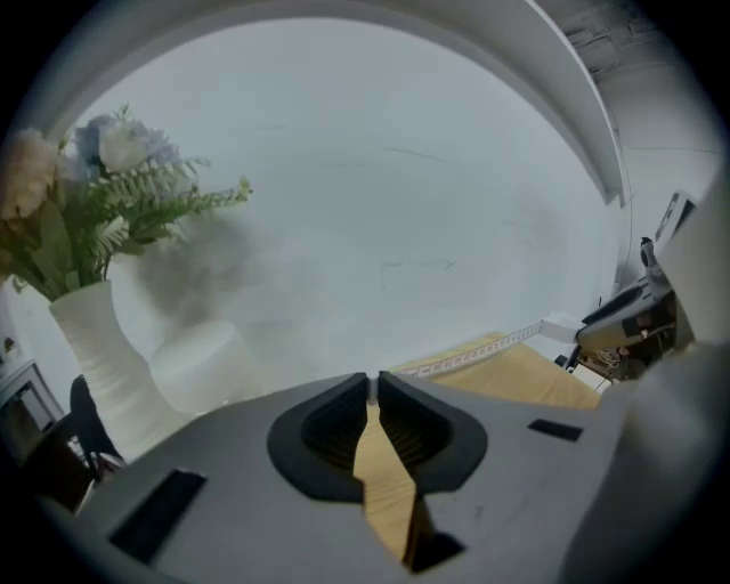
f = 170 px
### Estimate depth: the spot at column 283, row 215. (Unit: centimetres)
15.9

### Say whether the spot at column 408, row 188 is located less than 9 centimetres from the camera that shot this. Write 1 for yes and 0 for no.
0

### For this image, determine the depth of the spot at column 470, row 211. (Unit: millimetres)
217

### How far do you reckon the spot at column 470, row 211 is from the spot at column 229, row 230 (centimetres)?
30.7

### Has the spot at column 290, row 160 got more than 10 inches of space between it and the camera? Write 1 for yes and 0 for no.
0

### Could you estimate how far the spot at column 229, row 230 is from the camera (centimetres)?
14.7

